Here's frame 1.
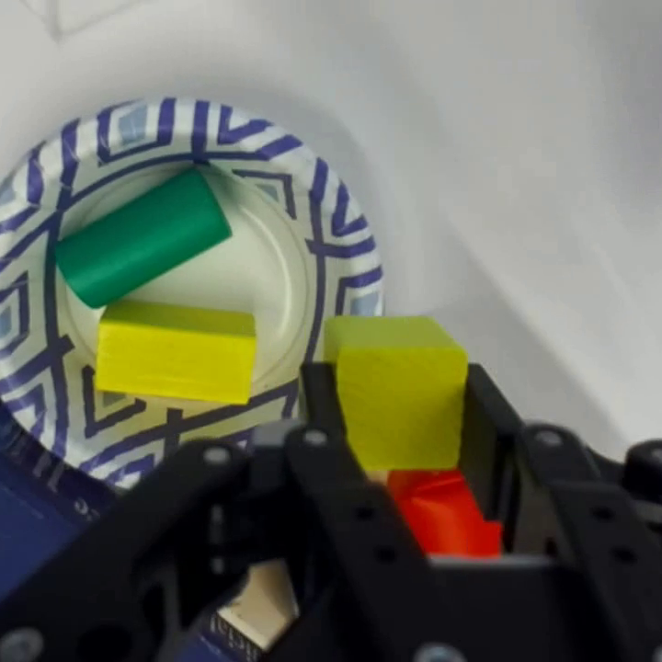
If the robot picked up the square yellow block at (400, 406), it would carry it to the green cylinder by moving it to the left in the frame.
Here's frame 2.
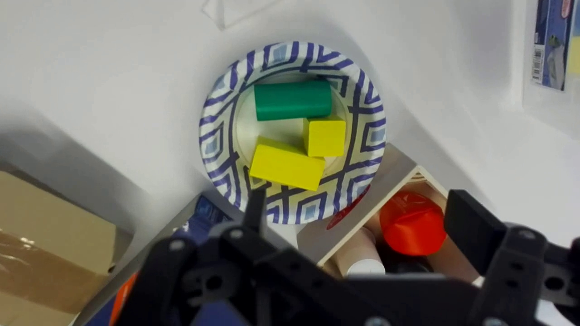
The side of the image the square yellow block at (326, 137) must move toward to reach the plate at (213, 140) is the left.
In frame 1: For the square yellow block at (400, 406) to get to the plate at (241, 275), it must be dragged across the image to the left.
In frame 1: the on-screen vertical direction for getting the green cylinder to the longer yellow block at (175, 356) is down
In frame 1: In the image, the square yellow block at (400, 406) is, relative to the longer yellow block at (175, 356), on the right.
